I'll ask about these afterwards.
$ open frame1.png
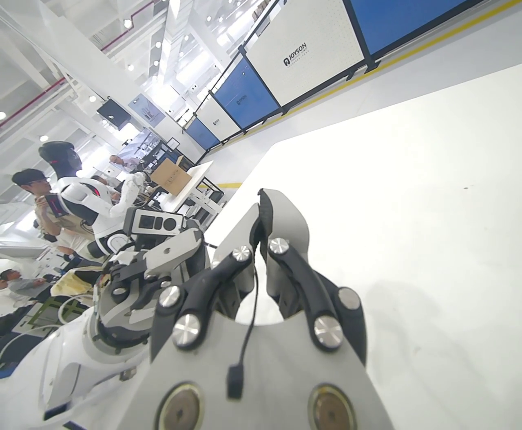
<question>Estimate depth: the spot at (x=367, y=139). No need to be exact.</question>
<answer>Its depth is about 0.4 m.</answer>
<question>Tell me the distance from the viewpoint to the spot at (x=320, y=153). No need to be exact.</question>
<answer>The camera is 0.4 m from the spot at (x=320, y=153).</answer>
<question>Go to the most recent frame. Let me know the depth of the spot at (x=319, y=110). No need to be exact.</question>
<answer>2.2 m from the camera.</answer>
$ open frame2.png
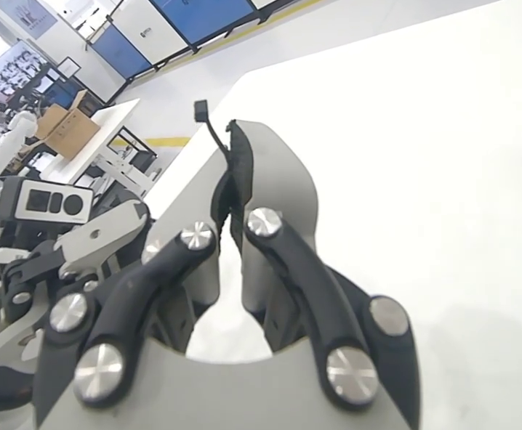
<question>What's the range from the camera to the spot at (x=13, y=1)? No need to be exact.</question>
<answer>3.5 m, roughly.</answer>
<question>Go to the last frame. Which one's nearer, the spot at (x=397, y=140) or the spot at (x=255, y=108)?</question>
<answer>Pretty sure it's the spot at (x=397, y=140).</answer>
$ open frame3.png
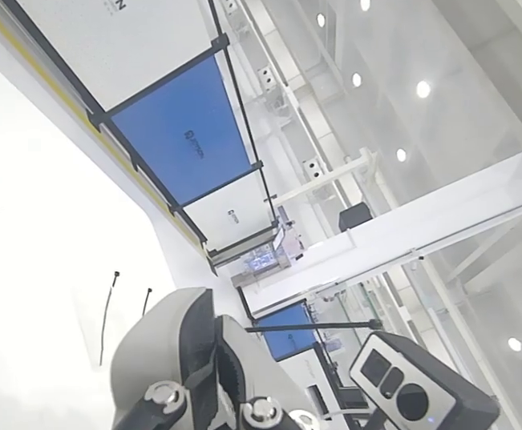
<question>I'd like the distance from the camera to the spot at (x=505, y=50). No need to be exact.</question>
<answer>The spot at (x=505, y=50) sits about 3.4 m away.</answer>
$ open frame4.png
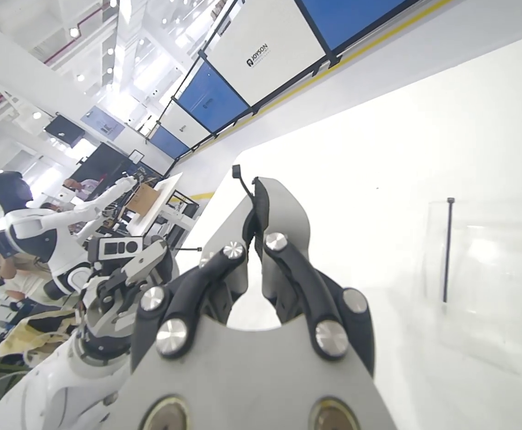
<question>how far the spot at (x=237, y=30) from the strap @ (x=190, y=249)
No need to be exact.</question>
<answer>Close to 2.7 m.</answer>
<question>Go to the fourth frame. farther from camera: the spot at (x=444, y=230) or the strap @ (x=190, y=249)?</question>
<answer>The strap @ (x=190, y=249) is deeper.</answer>
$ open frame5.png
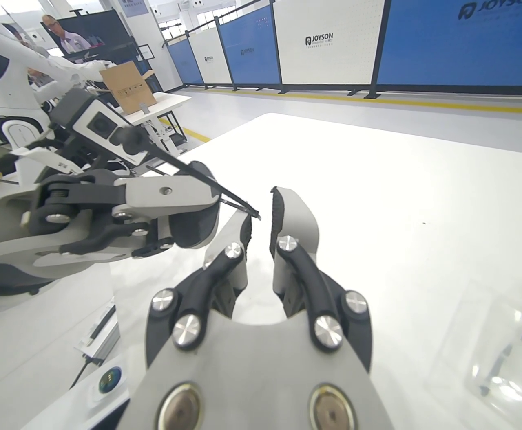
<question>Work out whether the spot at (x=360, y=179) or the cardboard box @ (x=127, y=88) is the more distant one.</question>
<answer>That's the cardboard box @ (x=127, y=88).</answer>
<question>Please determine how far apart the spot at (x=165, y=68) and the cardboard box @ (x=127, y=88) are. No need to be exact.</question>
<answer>Roughly 4.0 m in a straight line.</answer>
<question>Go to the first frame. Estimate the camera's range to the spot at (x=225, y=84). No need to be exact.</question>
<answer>I'd estimate 3.3 m.</answer>
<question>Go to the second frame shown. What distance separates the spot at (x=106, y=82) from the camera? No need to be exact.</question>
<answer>About 4.6 m.</answer>
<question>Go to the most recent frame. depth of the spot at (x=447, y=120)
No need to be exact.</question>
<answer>It's roughly 1.5 m from the lens.</answer>
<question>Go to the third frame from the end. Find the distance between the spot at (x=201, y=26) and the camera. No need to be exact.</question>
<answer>Its depth is about 2.3 m.</answer>
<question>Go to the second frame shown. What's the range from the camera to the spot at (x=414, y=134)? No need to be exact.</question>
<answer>Roughly 0.3 m from the viewpoint.</answer>
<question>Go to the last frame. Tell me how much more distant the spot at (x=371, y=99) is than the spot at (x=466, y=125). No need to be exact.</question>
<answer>About 0.6 m further away.</answer>
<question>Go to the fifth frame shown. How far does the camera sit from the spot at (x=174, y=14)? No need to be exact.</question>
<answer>Its depth is about 3.7 m.</answer>
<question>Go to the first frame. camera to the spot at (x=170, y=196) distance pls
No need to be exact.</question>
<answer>Somewhere near 1.8 m.</answer>
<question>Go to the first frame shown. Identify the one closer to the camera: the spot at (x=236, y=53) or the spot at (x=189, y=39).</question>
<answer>The spot at (x=236, y=53) is closest.</answer>
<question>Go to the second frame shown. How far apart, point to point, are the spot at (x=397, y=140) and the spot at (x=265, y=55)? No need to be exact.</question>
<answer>Estimated: 2.3 m.</answer>
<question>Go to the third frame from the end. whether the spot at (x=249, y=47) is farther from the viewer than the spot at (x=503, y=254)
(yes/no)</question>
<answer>Yes</answer>
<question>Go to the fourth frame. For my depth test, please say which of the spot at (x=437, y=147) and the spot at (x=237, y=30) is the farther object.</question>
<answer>The spot at (x=237, y=30) is deeper.</answer>
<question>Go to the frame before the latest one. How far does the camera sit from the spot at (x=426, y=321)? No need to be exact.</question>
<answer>I'd estimate 0.2 m.</answer>
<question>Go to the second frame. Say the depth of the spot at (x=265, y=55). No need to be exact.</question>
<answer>About 2.4 m from the camera.</answer>
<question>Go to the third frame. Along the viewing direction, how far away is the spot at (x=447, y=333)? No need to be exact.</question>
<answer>The camera is 4.6 m from the spot at (x=447, y=333).</answer>
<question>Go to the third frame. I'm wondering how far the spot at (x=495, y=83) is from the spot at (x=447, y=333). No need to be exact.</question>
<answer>I'd say 2.7 m.</answer>
